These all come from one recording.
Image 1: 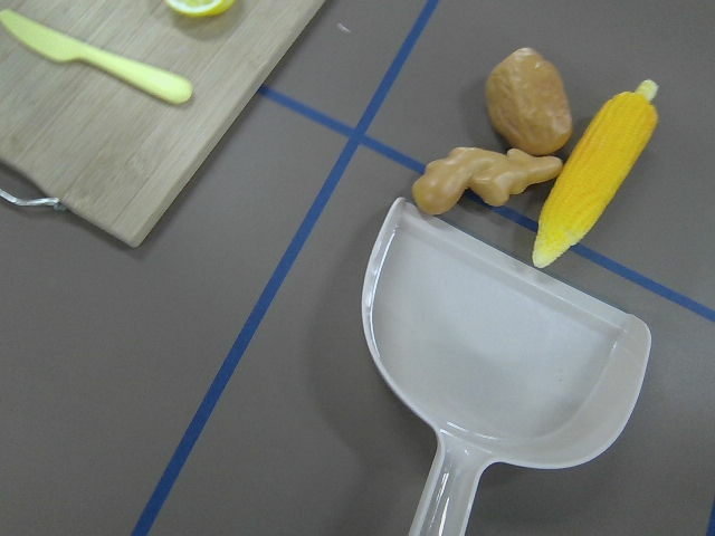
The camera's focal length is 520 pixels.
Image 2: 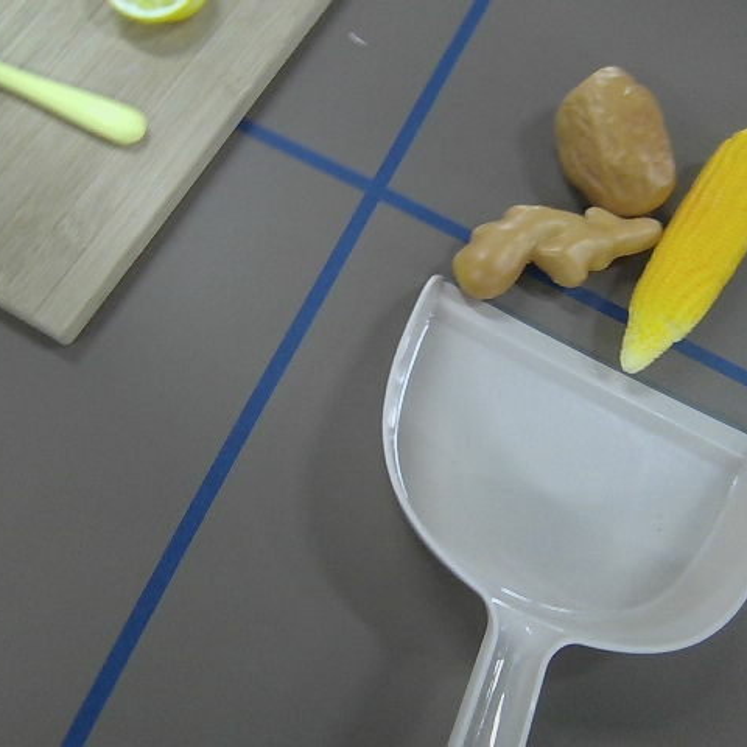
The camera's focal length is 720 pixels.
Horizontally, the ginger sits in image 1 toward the right.
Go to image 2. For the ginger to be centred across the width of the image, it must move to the left.
